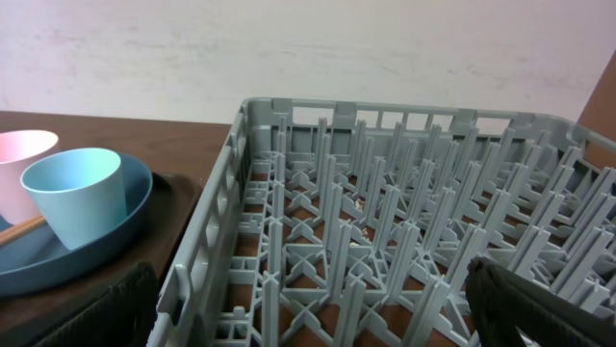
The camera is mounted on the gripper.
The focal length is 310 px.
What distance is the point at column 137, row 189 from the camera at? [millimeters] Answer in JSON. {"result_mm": 349}
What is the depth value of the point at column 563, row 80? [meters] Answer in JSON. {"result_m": 0.570}
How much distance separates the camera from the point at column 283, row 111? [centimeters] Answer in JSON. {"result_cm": 43.3}
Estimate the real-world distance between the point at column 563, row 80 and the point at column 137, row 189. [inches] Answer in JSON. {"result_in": 28.6}
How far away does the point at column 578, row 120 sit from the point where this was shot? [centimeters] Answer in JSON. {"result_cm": 60.7}
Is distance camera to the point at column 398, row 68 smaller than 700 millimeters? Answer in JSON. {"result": true}
